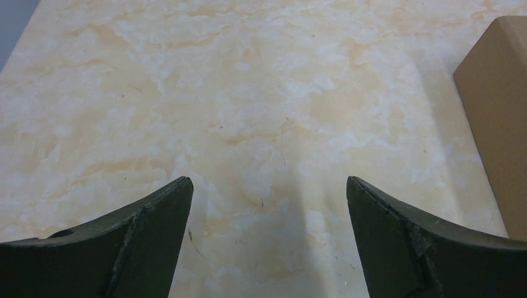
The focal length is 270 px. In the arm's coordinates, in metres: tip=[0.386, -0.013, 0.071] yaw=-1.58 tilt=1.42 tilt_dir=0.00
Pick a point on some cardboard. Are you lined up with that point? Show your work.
Cardboard: at (491, 71)
Spot straight below the gripper: (272, 214)
Offset right in the image ≈ 0.169 m
Offset up in the image ≈ 0.097 m
Image right, in the arm's axes = (cos(yaw), sin(yaw)) = (cos(-1.58), sin(-1.58)) = (-0.009, -1.000)
Image up, in the arm's axes = (-sin(yaw), cos(yaw)) = (1.000, -0.009)
Move = offset right × image right + offset up × image up = 0.169 × (-0.009, -1.000) + 0.097 × (1.000, -0.009) = (0.095, -0.170) m
Target = tip + move = (0.386, -0.013) + (0.095, -0.170) = (0.481, -0.183) m
Distance to move = √(0.095² + (-0.170)²) = 0.195 m
Lined up (within 0.02 m)? 0.195 ≥ 0.02, so no
